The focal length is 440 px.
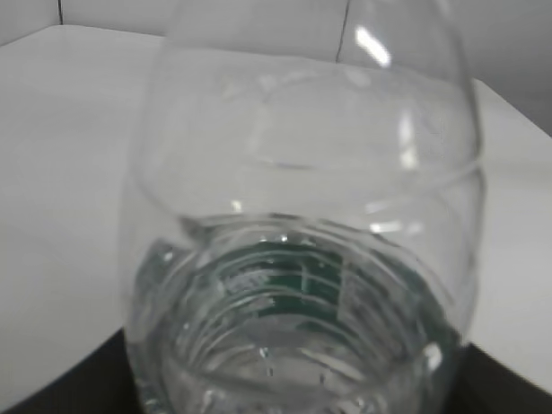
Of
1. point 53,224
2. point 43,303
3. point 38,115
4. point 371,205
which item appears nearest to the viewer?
point 43,303

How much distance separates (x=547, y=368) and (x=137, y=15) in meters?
0.66

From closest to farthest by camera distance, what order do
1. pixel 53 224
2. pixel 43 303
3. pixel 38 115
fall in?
pixel 43 303 → pixel 53 224 → pixel 38 115

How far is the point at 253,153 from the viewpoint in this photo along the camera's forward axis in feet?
1.21

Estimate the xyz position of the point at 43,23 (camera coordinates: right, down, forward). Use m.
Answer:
(-0.327, -0.258, 0.615)

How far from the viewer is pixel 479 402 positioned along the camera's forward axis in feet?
0.23

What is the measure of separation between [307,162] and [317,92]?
7.13 inches

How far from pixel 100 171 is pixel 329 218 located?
16.4 cm

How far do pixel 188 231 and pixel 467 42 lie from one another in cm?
53.0

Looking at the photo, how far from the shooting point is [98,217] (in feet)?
0.87

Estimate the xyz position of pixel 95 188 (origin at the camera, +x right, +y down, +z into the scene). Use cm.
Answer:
(-11.9, -1.3, 29.2)

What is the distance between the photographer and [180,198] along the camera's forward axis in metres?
0.30

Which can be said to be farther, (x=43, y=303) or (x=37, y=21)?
(x=37, y=21)

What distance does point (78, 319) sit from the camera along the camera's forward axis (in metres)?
0.20

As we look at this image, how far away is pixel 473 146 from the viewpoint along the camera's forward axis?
426mm

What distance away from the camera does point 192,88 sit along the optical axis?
469mm

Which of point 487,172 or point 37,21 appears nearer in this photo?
point 487,172

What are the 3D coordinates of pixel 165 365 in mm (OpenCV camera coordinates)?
(-25, 35, 100)

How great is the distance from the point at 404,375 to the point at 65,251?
0.19 m

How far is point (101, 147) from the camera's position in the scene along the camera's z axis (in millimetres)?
341

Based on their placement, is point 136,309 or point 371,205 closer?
point 136,309

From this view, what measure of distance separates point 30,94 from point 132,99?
0.09m

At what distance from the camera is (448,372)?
8.1cm
